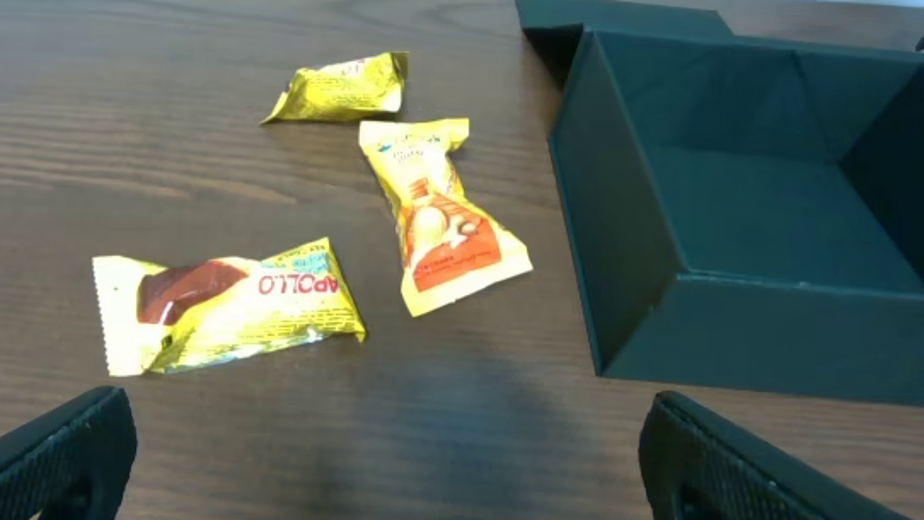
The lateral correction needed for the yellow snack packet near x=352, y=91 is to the left.
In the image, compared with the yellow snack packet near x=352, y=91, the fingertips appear lower.
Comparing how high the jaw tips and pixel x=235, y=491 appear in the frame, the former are higher.
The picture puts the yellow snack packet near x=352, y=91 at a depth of 35.9 cm.
